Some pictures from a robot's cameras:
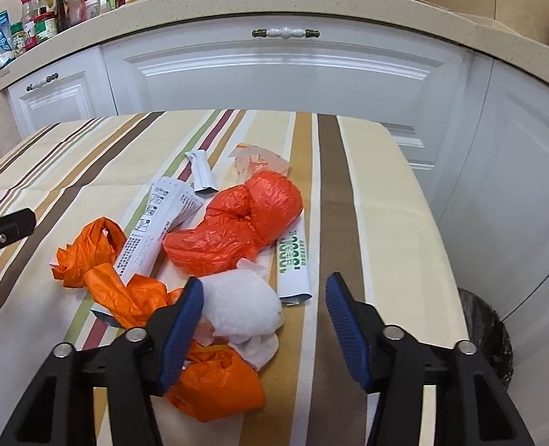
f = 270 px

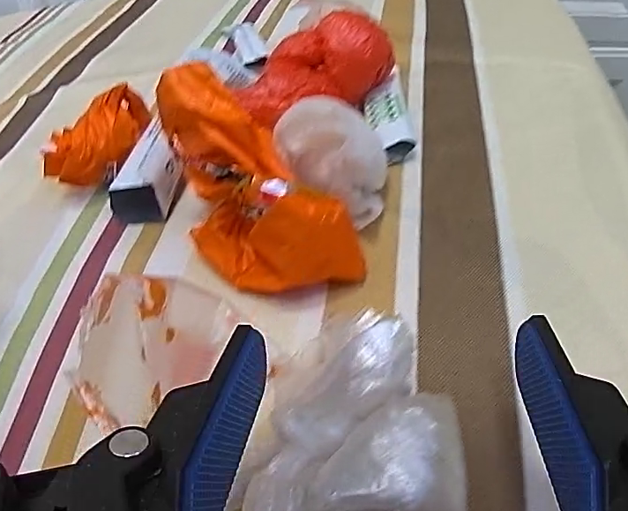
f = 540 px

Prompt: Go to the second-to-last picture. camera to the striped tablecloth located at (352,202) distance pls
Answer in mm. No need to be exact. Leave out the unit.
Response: 225

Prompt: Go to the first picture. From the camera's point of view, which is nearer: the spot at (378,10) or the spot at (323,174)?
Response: spot at (323,174)

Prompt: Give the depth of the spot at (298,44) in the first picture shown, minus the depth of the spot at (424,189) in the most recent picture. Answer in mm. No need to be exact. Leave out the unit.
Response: 194

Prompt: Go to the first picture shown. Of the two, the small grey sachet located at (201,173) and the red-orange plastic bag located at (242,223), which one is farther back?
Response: small grey sachet

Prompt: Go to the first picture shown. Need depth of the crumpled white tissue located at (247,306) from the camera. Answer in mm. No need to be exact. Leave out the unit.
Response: 113

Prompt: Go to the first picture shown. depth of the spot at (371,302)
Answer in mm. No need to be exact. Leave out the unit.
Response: 155

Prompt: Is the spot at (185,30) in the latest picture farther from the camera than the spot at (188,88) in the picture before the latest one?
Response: No

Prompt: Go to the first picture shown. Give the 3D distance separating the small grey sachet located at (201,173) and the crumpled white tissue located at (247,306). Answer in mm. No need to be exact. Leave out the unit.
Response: 157

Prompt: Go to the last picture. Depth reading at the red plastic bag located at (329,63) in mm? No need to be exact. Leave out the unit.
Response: 249

